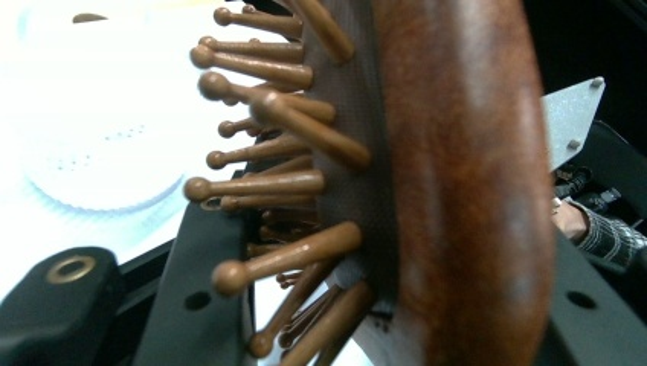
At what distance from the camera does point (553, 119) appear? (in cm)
20.6

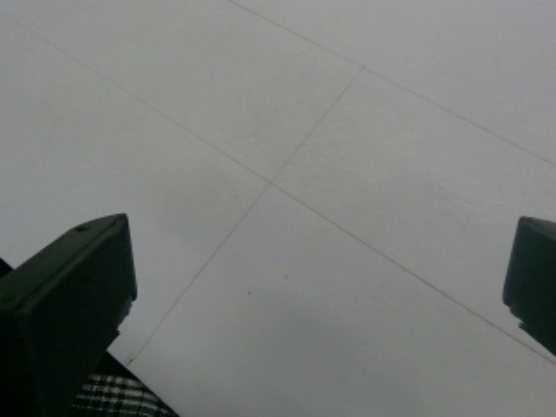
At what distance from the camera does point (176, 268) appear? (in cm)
18.3

